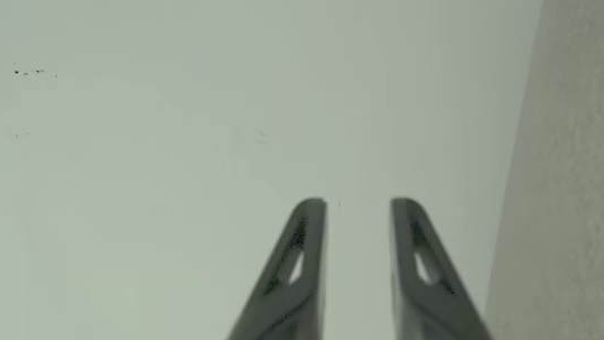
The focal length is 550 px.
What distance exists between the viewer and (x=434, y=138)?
2.094ft

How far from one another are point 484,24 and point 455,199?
228 millimetres

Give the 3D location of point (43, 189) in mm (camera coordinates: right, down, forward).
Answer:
(-324, 24, 716)

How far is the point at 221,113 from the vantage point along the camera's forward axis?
2.100ft

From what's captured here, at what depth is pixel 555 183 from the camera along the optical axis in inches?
12.07

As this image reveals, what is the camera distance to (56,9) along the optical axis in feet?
1.926

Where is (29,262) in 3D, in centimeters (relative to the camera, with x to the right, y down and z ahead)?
(-37.7, 12.8, 78.7)

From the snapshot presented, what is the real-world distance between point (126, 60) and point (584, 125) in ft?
1.601

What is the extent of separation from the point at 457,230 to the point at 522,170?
1.174 feet

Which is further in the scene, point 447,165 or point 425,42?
point 447,165

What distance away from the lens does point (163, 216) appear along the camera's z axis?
73.0 centimetres

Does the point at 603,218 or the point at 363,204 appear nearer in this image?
the point at 603,218

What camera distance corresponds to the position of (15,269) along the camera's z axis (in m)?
0.796

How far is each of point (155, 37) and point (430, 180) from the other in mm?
356

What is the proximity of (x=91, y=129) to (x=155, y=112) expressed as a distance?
8.2cm

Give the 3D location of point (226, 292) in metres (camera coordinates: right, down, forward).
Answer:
(-0.108, 0.176, 0.798)

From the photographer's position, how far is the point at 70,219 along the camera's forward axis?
74.0 centimetres

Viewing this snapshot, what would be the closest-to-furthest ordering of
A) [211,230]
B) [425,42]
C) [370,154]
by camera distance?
1. [425,42]
2. [370,154]
3. [211,230]

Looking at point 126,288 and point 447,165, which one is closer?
point 447,165

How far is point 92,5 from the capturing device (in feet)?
1.907

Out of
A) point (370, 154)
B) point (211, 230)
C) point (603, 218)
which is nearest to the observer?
point (603, 218)

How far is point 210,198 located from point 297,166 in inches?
4.83

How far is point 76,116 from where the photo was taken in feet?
2.150
